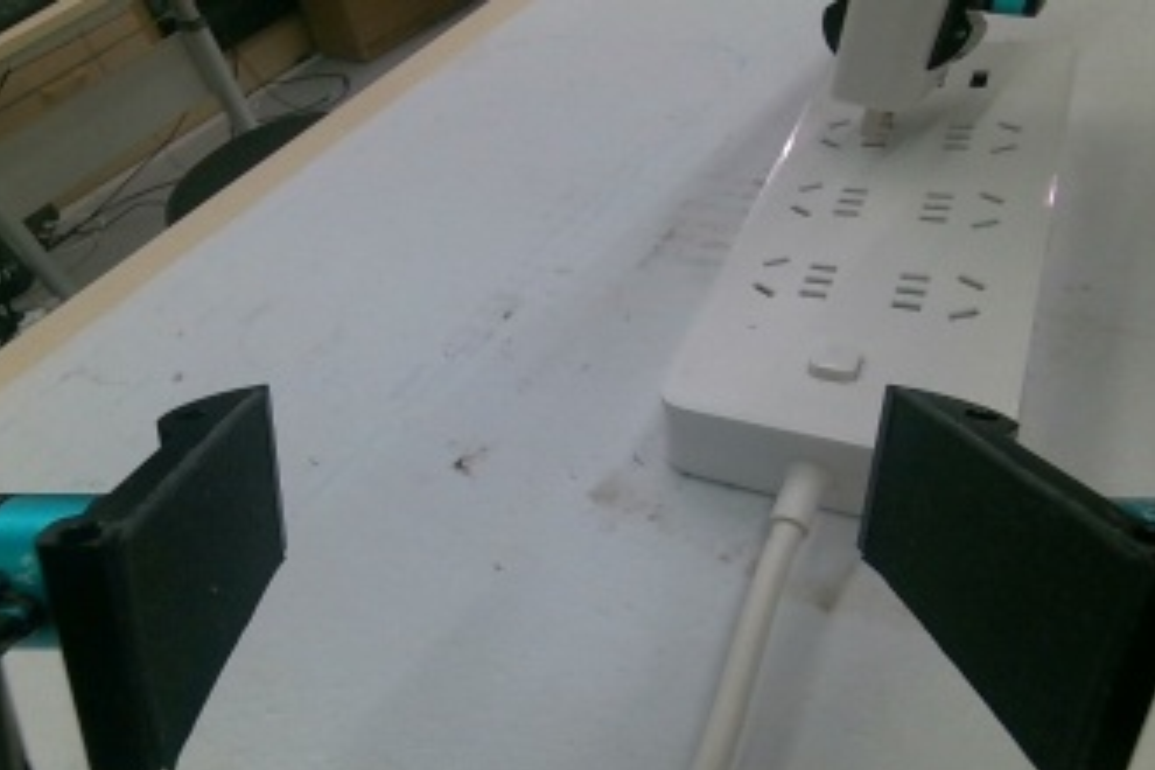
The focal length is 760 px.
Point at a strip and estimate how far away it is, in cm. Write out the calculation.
Position in the image: (887, 285)
Opposite edges: (738, 238), (1037, 295)
Span in the image = sqrt((1037 - 738)**2 + (295 - 238)**2) = 304 px
Real span ~ 8.6 cm
Distance from the camera = focal length * real span / span in the image = 760 * 8.6 / 304 = 21.5 cm
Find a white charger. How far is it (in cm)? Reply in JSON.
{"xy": [894, 47], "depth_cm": 23.7}
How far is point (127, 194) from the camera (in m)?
2.24
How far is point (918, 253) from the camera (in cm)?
22.7
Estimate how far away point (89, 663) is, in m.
0.07
